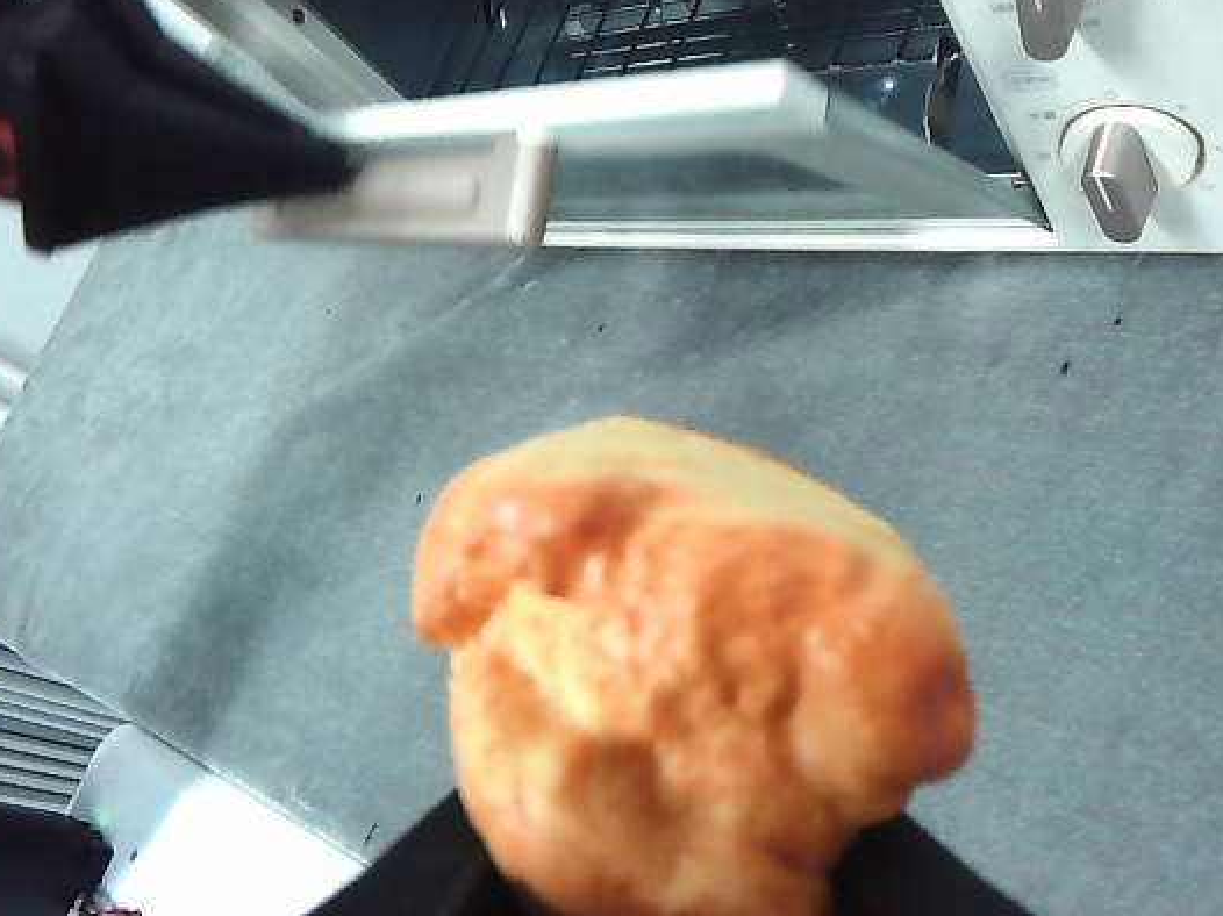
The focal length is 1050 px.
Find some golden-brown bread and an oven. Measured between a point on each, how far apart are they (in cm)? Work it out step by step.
Golden-brown bread: at (689, 717), depth ≈ 7.8 cm
Oven: at (1219, 89), depth ≈ 25.7 cm
Offset in the image plane ≈ 17.8 cm
Depth offset = 25.7 - 7.8 = 17.9 cm
Straight-line distance = √(offset in the image plane² + depth offset²) = √(17.8² + 17.9²) = 25.2 cm
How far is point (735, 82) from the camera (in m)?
0.271
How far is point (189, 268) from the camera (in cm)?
74.8
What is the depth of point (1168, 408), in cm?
33.6
